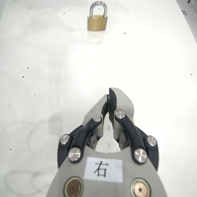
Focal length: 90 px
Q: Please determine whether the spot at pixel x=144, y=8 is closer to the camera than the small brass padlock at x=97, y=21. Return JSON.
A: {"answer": false}
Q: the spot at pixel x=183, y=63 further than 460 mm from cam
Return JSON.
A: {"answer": false}
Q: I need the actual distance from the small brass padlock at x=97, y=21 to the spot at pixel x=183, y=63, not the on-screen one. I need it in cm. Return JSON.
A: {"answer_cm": 26.9}
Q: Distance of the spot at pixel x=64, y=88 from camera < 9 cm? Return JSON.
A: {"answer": false}
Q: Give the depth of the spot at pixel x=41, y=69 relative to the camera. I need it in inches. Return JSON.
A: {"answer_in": 7.2}
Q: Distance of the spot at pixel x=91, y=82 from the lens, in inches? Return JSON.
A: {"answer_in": 7.5}
